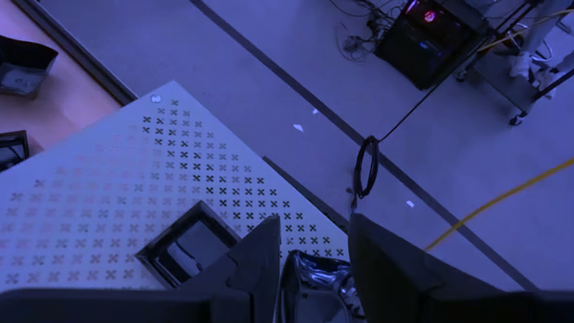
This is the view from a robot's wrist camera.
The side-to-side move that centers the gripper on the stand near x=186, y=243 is 3.2 in to the left.
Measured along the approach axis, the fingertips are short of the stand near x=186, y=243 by 3.9 in.
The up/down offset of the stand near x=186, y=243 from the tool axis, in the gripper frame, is 2.8 in down.
